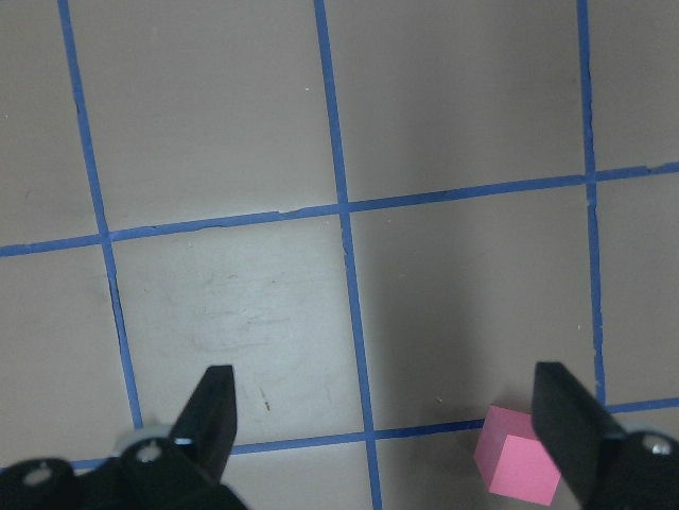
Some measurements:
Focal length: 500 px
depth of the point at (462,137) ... 47.5 cm
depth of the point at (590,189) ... 48.0 cm
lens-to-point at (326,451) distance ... 52.1 cm
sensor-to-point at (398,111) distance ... 47.2 cm
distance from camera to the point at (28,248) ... 49.5 cm
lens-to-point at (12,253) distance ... 49.6 cm
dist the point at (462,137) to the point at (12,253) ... 46.0 cm
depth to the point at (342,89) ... 47.0 cm
